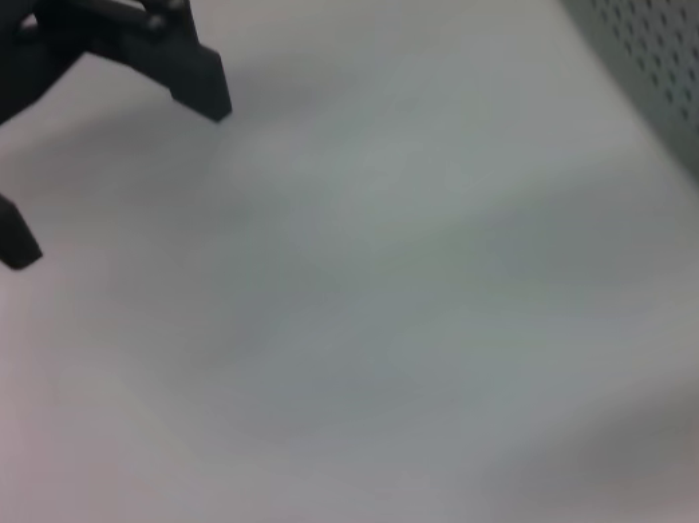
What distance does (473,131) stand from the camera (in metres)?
0.373

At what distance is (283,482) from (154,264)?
0.126 m

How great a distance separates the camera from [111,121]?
17.11 inches

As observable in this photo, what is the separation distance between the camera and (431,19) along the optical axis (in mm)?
417

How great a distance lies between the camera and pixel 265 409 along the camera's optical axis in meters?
0.326

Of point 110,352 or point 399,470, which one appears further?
point 110,352

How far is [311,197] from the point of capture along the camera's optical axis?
0.377m

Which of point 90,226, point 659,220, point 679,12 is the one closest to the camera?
point 679,12

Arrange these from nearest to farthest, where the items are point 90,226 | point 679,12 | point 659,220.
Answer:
point 679,12, point 659,220, point 90,226

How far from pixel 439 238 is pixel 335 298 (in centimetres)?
5.2

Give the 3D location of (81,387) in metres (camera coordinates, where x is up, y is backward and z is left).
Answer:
(-0.054, -0.353, 0.114)

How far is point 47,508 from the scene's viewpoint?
327mm

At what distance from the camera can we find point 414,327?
32.9 centimetres

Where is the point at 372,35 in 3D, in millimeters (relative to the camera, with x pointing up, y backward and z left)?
(117, -421, -12)

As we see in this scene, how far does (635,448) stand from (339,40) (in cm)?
25.4

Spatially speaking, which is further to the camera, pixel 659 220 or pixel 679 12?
pixel 659 220

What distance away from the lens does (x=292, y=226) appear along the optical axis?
371mm

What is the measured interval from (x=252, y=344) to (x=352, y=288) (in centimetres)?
4.9

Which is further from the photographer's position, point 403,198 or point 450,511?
point 403,198

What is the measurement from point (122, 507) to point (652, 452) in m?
0.200

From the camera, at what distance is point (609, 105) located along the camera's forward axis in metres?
0.362

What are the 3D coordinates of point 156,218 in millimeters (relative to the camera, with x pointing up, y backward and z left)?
(20, -393, 92)

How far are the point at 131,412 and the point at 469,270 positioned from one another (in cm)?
15.2
